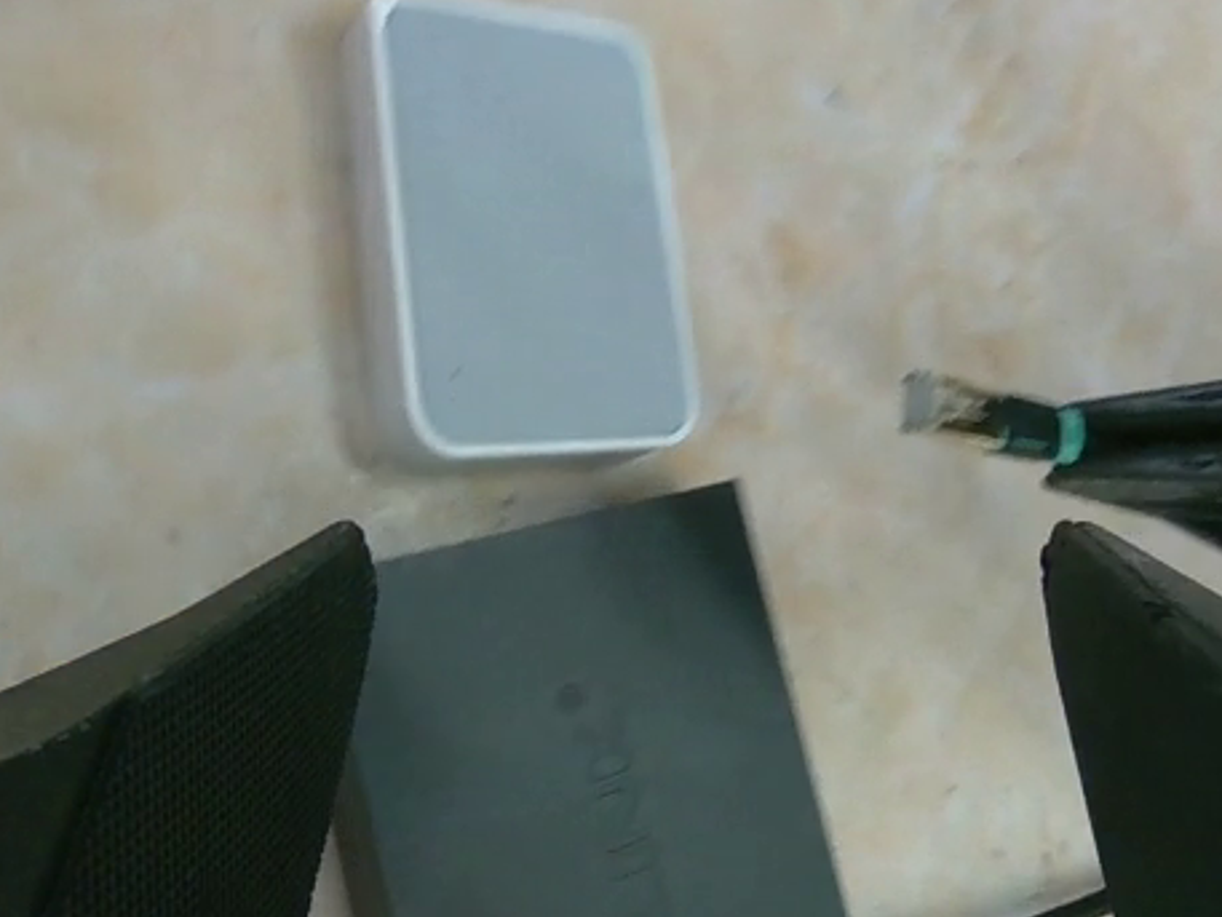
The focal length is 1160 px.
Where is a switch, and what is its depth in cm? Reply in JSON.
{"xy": [589, 779], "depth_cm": 23.2}
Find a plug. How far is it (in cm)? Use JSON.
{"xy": [950, 405], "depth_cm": 22.4}
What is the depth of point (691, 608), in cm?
25.5
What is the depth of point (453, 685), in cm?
22.1
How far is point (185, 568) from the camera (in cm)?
22.3
